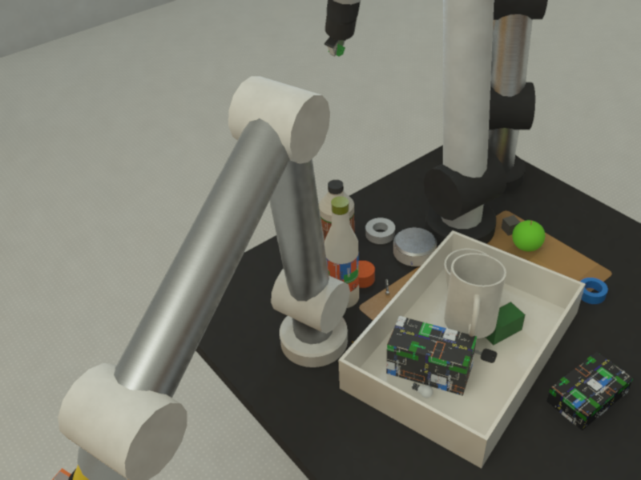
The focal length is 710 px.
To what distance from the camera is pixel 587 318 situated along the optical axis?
4.209 feet

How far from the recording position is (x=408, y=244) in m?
1.40

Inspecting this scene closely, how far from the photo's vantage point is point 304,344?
1221 mm

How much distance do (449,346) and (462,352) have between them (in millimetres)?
23

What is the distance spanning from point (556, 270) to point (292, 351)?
54.6cm

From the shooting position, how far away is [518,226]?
140.2cm

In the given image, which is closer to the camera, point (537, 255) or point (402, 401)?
point (402, 401)

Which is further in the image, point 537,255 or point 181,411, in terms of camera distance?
point 537,255

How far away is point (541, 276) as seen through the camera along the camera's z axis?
1.29 meters

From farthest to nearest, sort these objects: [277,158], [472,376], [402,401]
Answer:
[472,376] > [402,401] > [277,158]

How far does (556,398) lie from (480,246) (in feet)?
1.07

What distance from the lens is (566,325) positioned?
1.25m

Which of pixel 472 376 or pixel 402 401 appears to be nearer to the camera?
pixel 402 401

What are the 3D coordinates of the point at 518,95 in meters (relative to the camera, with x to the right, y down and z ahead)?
(0.402, -0.293, 1.439)

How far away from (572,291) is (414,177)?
1.602ft

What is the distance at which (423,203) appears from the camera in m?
1.55

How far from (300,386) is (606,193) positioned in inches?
77.55

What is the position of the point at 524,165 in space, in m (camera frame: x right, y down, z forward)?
(0.454, -0.167, 1.581)

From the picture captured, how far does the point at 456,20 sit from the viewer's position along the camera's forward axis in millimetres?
1173

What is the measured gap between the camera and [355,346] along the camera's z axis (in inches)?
45.78

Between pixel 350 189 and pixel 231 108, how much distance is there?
1944 millimetres

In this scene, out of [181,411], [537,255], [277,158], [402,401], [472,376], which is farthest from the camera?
[537,255]

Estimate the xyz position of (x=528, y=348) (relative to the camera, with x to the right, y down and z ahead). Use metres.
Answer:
(0.361, 0.188, 1.232)
